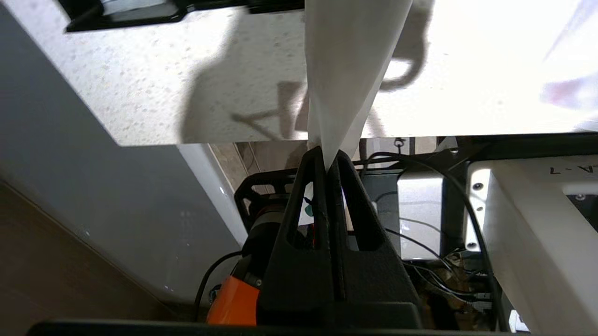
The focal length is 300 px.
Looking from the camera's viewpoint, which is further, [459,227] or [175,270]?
[175,270]

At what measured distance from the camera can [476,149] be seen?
357mm

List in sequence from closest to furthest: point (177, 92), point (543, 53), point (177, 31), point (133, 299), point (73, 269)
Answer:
1. point (543, 53)
2. point (177, 31)
3. point (177, 92)
4. point (73, 269)
5. point (133, 299)

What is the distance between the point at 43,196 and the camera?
3.371 feet

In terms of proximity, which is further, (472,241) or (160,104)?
(472,241)

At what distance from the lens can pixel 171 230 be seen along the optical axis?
1035 mm

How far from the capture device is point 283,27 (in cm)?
22.1

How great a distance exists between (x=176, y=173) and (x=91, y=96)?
522 mm

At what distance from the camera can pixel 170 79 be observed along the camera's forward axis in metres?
0.27

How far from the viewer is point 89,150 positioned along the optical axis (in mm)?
816

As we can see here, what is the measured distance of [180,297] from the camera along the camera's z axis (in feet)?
4.77

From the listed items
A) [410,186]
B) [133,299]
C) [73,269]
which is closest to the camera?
[410,186]

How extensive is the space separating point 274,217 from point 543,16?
0.32 m

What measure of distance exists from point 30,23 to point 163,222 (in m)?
0.84

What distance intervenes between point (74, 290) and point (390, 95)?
4.774 ft

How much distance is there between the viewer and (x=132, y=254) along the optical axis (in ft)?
4.06

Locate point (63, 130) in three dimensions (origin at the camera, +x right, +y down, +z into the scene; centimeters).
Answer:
(-60.4, -10.2, 77.5)

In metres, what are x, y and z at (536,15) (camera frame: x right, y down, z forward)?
(0.147, -0.096, 0.186)

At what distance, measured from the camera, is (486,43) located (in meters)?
0.20

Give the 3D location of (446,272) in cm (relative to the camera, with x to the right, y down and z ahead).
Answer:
(21.2, 14.6, 43.1)

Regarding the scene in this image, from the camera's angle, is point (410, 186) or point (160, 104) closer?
point (160, 104)

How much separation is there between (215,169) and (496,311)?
608 millimetres

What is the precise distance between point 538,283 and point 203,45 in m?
0.34
